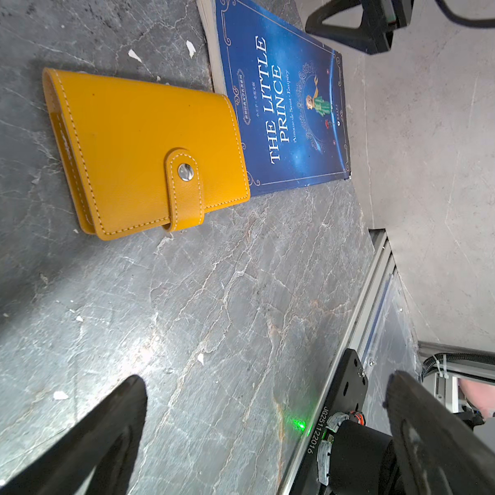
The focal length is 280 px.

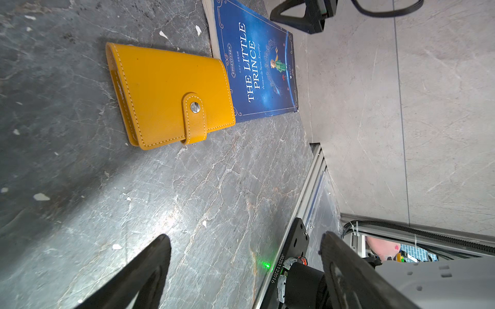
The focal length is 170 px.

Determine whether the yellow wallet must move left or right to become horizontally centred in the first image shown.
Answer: right
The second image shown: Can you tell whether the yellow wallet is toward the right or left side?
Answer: left
